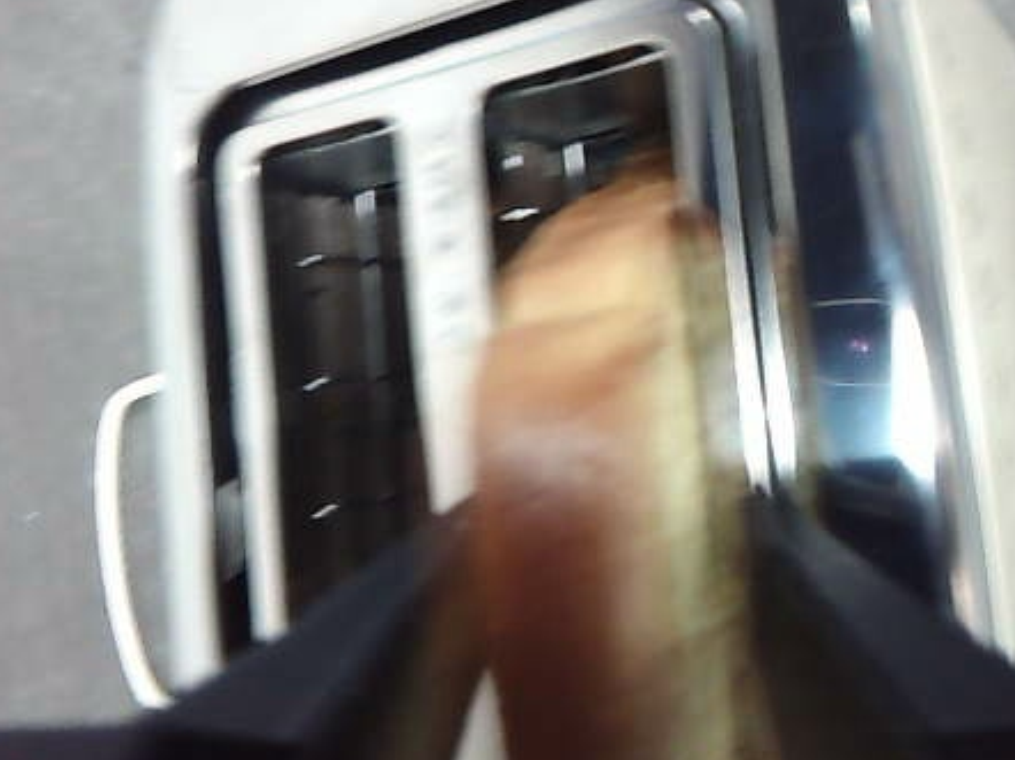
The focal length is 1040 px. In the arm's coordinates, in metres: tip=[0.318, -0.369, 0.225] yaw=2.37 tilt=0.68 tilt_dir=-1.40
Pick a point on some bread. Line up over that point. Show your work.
Bread: at (609, 540)
Going straight down, the gripper lands at: (613, 521)
Error right in the image ~ 0.009 m
Error up in the image ~ 0.002 m
Image right, in the arm's axes = (cos(yaw), sin(yaw)) = (cos(2.37), sin(2.37)) = (-0.717, 0.697)
Image up, in the arm's axes = (-sin(yaw), cos(yaw)) = (-0.697, -0.717)
Move = error right * image right + error up * image up = 0.009 * (-0.717, 0.697) + 0.002 * (-0.697, -0.717) = (-0.008, 0.005) m
Goal = tip + move = (0.318, -0.369) + (-0.008, 0.005) = (0.310, -0.364) m
Length of the move = sqrt((-0.008)**2 + 0.005**2) = 0.009 m
Lined up to begin with (within 0.02 m)? 0.009 < 0.02, so yes
